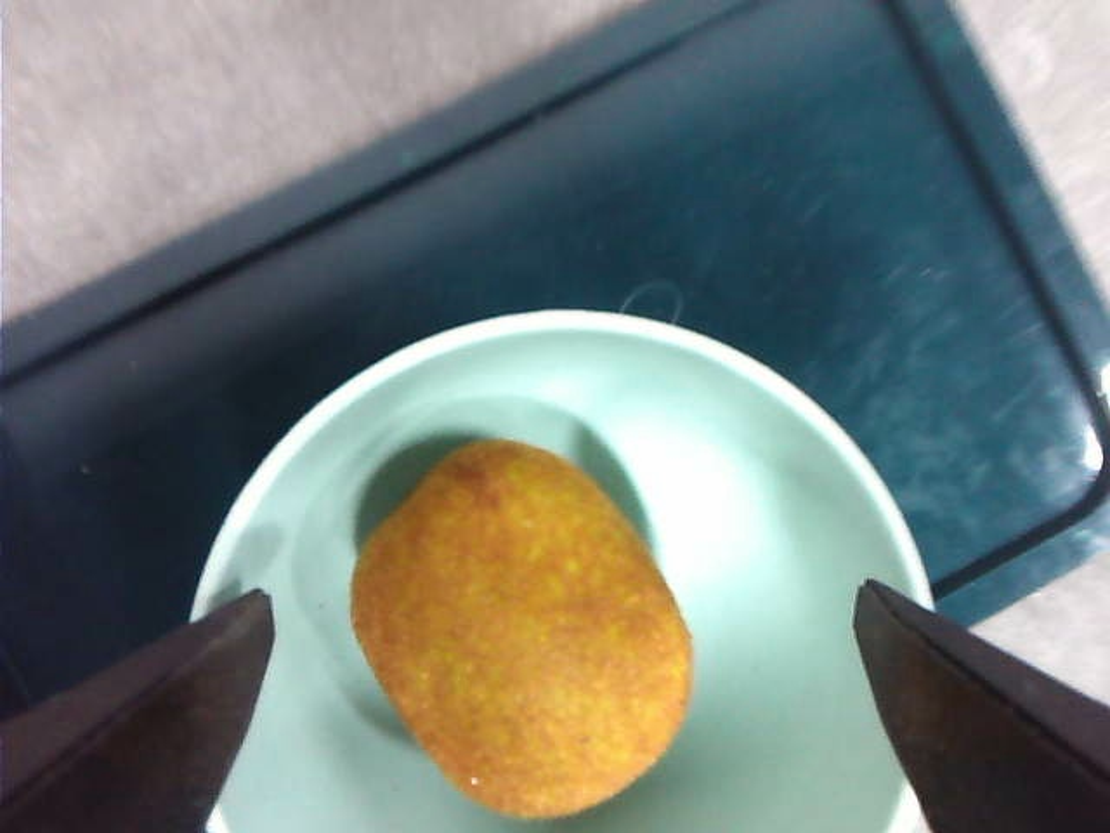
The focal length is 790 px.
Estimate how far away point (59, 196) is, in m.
0.187
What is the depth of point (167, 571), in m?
0.184
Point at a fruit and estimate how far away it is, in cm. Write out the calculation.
Location: (519, 629)
Edge pixels: (415, 487), (635, 780)
Size in pixels = √((635 − 415)² + (780 − 487)²) = 366 px
Physical size ≈ 7.0 cm
Depth = focal length × physical size / size in pixels = 790 × 7.0 / 366 = 15.1 cm
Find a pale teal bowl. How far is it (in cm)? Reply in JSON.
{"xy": [781, 523], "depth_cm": 16.5}
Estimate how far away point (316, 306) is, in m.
0.188
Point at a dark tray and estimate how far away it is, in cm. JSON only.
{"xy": [519, 224], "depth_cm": 19.1}
